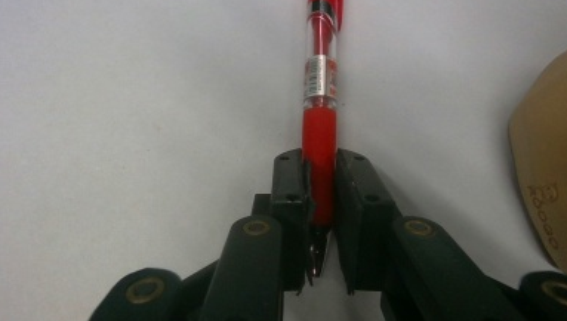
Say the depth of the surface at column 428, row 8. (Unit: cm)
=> about 13.3 centimeters
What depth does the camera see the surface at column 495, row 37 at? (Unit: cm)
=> about 12.9 centimeters
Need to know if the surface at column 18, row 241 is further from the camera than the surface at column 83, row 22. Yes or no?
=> no
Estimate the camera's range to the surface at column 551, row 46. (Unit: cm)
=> about 12.8 centimeters
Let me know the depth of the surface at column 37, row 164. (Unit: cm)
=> about 11.6 centimeters
